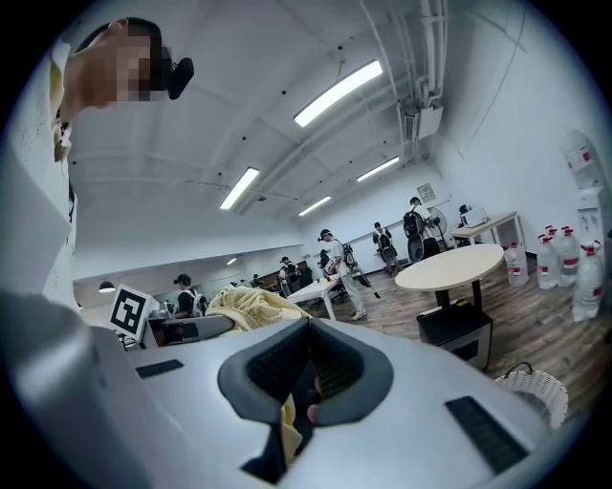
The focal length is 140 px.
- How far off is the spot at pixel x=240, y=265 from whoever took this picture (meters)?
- 6.64 meters
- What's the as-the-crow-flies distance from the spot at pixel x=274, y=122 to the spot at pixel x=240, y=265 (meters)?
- 6.13 meters
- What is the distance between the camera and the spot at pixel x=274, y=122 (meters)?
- 2.21 meters
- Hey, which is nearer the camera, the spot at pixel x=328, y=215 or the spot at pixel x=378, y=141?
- the spot at pixel x=378, y=141
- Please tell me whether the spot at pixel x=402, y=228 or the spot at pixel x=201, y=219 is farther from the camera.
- the spot at pixel x=402, y=228
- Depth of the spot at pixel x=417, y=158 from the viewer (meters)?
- 4.00 meters
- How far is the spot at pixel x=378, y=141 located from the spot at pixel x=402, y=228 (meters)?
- 3.19 meters
